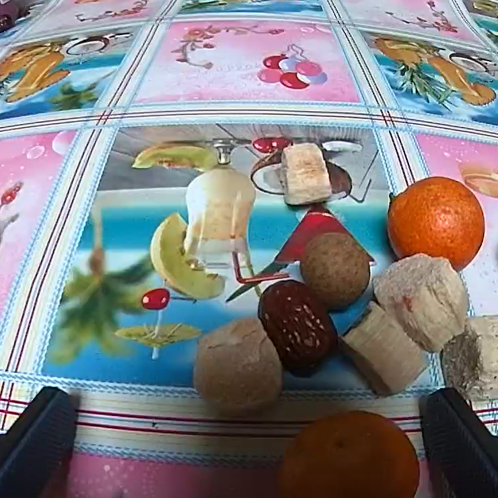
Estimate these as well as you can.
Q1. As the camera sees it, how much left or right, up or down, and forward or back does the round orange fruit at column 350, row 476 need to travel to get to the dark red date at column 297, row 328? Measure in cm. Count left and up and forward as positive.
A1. [0.8, 2.8, 3.1]

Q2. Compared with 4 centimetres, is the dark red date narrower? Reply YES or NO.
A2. YES.

